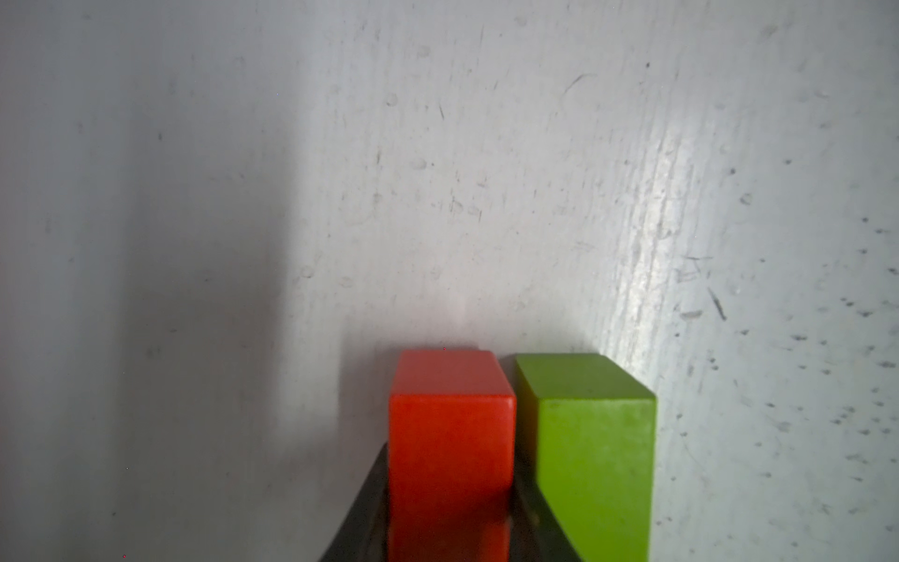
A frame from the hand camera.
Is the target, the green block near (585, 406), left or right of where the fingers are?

right

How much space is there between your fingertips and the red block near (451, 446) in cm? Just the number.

2.6

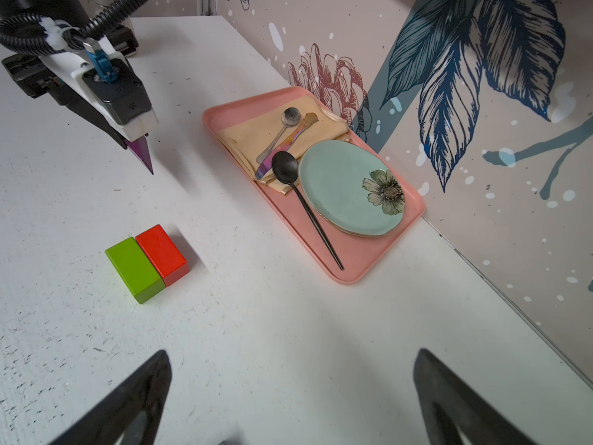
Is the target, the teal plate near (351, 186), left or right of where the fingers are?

right

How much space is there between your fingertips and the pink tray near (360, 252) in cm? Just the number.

31.0

